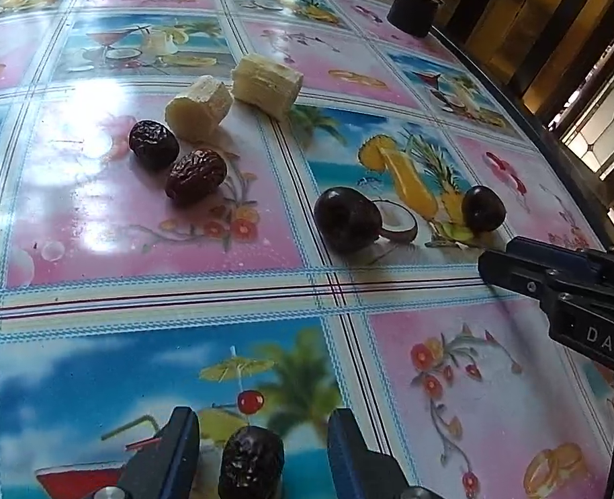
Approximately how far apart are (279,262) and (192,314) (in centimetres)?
4.5

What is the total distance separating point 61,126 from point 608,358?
0.889 ft

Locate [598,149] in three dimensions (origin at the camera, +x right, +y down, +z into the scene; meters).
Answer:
(1.565, -0.593, 1.774)

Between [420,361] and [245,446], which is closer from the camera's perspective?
[245,446]

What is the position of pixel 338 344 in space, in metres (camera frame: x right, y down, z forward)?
(0.013, 0.037, 0.161)

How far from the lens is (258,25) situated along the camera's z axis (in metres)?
0.338

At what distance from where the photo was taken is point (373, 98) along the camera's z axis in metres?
0.304

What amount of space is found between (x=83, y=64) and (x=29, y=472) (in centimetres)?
24.6

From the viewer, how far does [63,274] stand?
0.138m

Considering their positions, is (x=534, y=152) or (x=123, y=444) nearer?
(x=123, y=444)

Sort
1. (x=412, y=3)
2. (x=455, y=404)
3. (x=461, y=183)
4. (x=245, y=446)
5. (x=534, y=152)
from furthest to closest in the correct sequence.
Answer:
(x=412, y=3), (x=534, y=152), (x=461, y=183), (x=455, y=404), (x=245, y=446)

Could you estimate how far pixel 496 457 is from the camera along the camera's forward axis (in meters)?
0.150

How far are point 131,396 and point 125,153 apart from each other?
0.121 m

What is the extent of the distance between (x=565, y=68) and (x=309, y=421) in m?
1.761

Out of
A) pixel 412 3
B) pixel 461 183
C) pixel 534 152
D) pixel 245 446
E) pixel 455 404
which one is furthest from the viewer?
pixel 412 3

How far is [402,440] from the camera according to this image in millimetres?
144

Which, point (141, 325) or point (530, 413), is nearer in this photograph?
point (141, 325)

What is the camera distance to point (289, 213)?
7.72 inches

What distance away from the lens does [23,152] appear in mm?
167

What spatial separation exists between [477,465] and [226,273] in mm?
132

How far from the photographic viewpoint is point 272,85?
223 millimetres

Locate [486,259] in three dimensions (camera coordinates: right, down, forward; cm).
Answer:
(9.8, 0.3, 21.1)

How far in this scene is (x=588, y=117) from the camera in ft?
6.244
